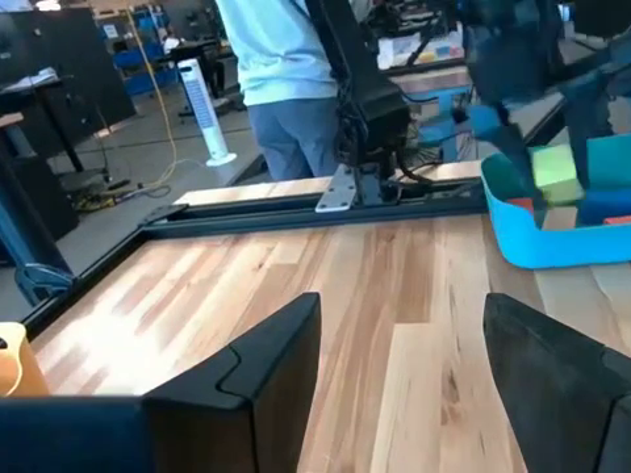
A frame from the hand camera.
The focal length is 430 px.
remaining stroke from the jaw tips to the bin at (602, 237)	10.3 inches
the bin at (602, 237) L/R of the jaws	Right
